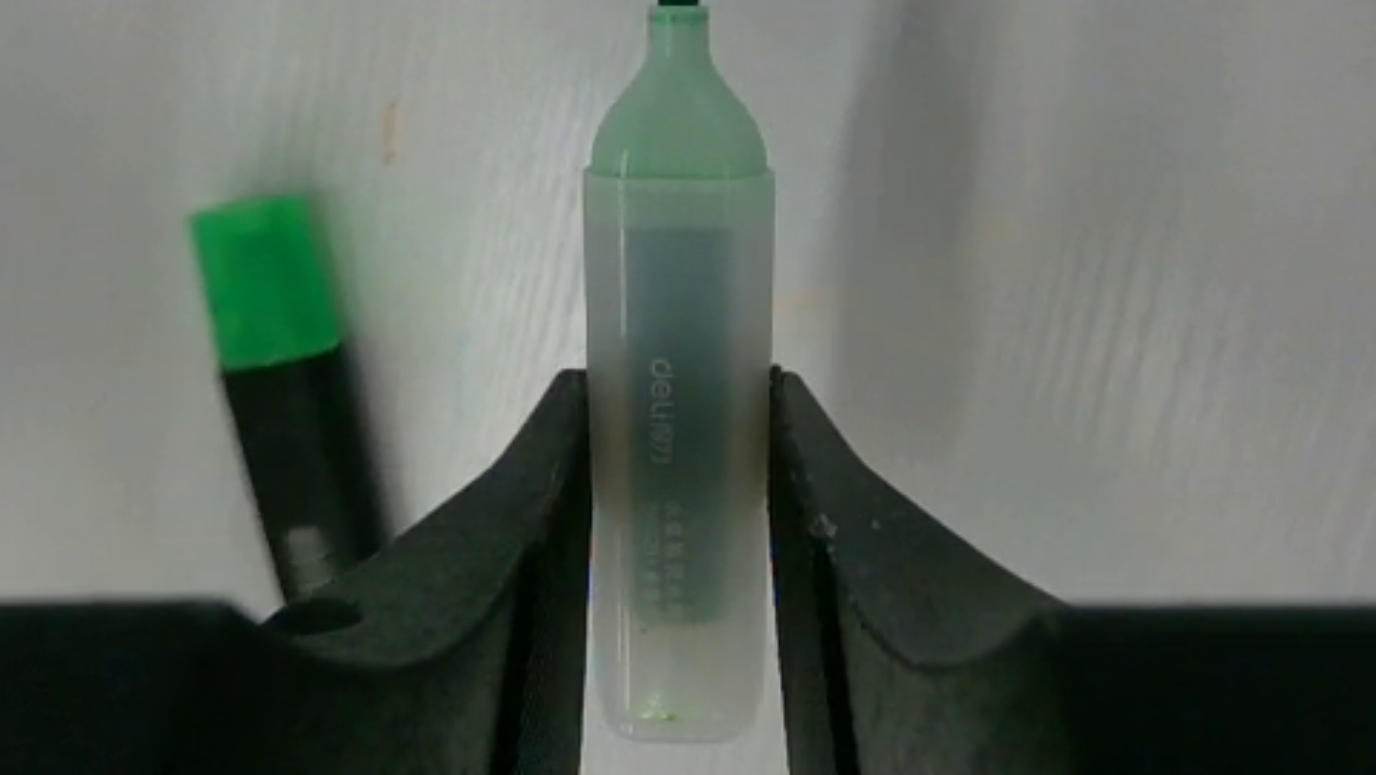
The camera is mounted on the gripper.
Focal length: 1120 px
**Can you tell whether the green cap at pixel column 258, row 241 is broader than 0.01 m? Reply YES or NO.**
YES

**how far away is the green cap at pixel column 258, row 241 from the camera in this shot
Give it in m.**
0.220 m

